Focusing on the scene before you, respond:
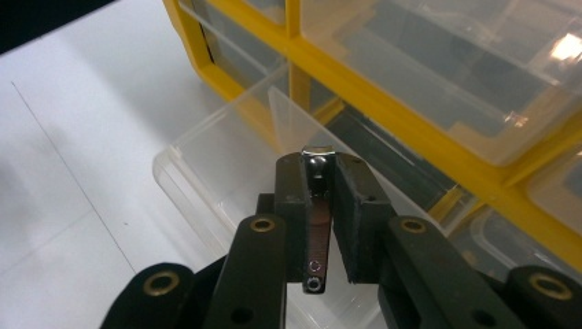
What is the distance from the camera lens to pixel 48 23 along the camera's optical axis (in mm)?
364

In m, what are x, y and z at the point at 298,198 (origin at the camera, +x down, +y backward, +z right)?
(0.008, -0.076, 0.002)

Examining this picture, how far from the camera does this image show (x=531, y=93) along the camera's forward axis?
3.54 inches

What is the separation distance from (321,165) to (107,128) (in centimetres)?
26.8

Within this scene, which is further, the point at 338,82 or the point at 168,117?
the point at 168,117

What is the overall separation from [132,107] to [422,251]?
0.998 ft

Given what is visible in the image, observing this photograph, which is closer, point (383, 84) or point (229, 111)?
point (383, 84)

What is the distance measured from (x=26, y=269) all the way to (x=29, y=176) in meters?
0.084

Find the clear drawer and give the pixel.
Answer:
[218, 161]

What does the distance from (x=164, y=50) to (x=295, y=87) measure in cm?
22.0

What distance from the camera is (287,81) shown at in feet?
0.584

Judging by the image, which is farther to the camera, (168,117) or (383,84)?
(168,117)

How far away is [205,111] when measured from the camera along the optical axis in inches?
11.38

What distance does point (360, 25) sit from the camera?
4.95 inches

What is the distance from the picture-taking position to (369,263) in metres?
0.076

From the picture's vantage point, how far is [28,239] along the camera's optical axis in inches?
9.16

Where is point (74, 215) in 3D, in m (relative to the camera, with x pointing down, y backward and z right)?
(0.041, -0.241, -0.175)

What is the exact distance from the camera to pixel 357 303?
20.4cm
